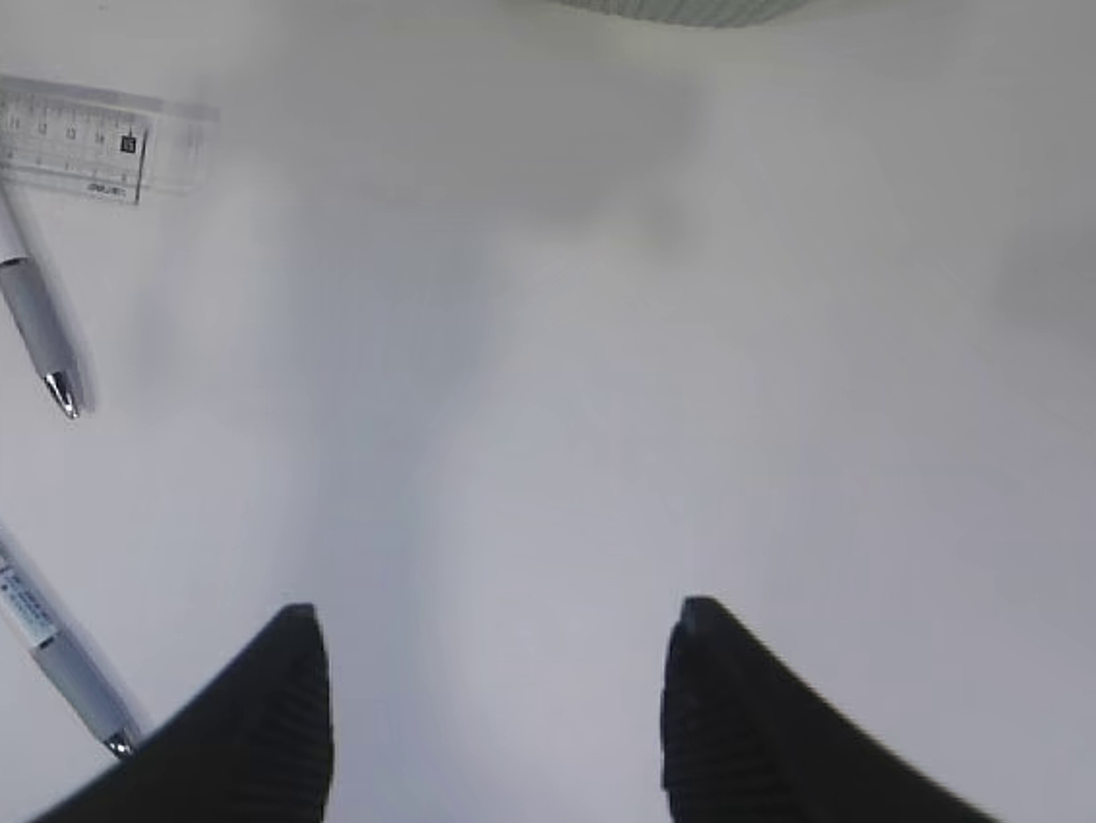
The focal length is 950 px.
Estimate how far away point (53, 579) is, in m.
0.337
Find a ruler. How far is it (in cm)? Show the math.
Location: (60, 136)
Opposite edges: (32, 185), (48, 84)
Apparent size = √((48 - 32)² + (185 - 84)²) = 102 px
Physical size ≈ 3.5 cm
Distance = focal length · physical size / apparent size = 950 · 3.5 / 102 = 32.6 cm
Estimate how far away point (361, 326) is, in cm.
32.8
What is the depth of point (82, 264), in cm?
32.8
